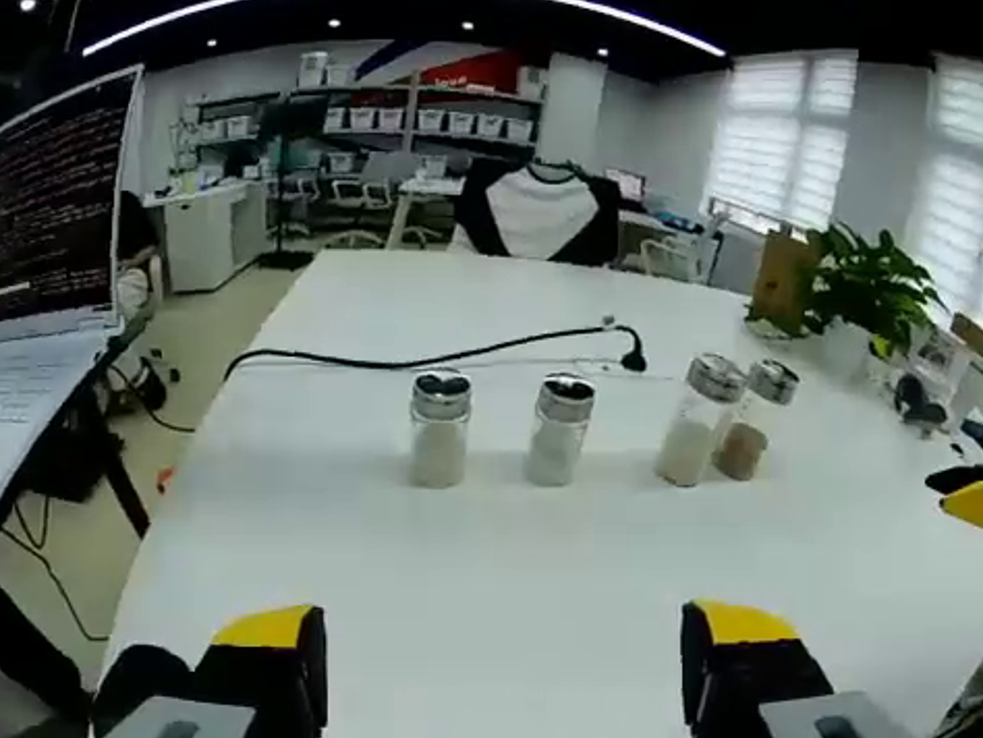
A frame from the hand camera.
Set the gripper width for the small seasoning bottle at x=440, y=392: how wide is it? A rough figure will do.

4 cm

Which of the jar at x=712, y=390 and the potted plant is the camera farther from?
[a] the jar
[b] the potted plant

b

